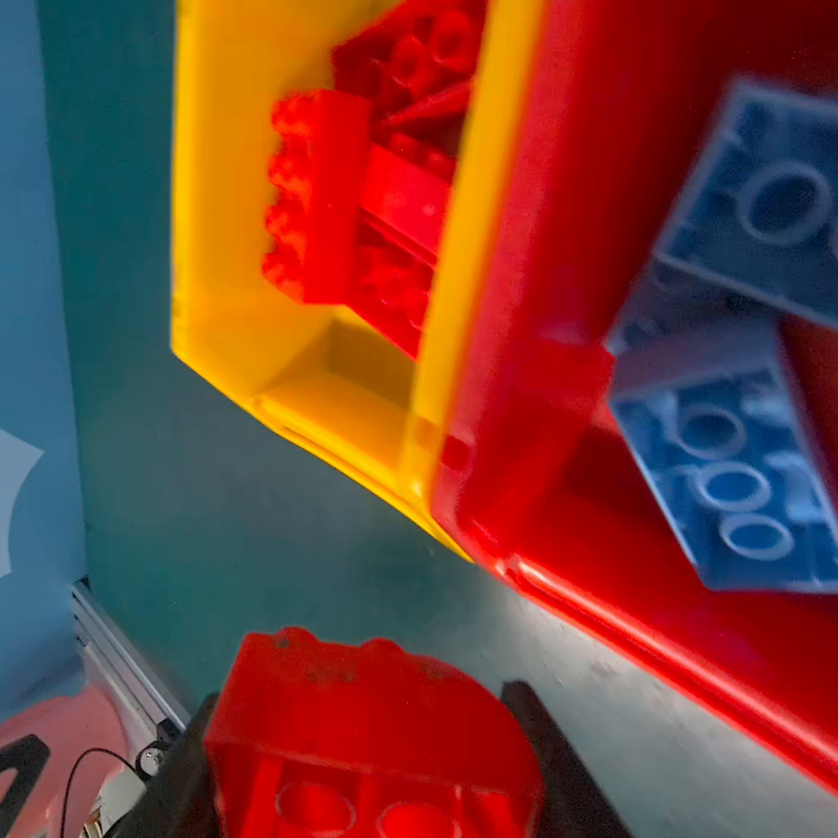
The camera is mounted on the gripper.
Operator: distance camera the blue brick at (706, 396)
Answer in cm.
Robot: Approx. 11.1 centimeters
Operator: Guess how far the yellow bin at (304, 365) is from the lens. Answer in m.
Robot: Approx. 0.230 meters
